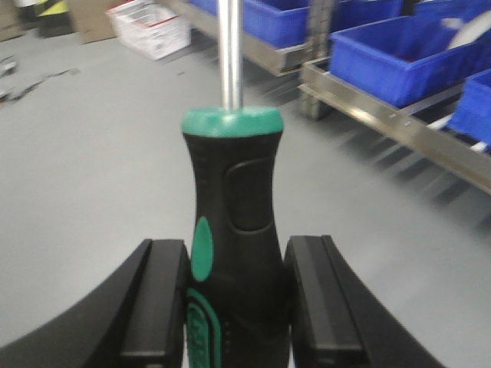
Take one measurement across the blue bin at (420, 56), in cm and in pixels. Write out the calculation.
Real size: about 54.3 cm
Edge pixels: (336, 76), (482, 42)
Size in pixels = sqrt((482 - 336)^2 + (76 - 42)^2) = 150 px
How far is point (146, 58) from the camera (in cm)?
251.3
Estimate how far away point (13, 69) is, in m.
2.500
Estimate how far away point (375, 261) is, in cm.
127.9
